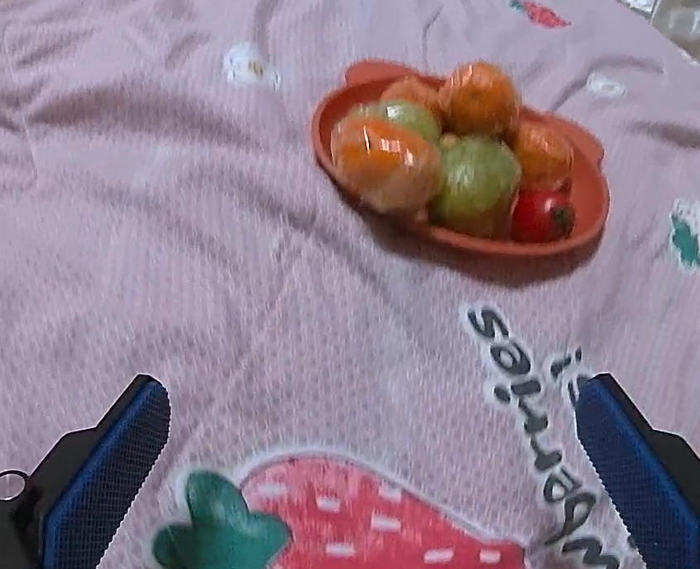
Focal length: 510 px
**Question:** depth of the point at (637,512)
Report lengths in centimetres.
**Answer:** 7.6

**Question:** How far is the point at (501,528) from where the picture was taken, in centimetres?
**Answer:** 15.6

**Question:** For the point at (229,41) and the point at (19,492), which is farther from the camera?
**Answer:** point at (229,41)

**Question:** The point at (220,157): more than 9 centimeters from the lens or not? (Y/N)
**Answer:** Y.

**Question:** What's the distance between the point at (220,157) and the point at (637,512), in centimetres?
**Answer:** 20.4

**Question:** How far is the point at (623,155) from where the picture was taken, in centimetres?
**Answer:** 28.1

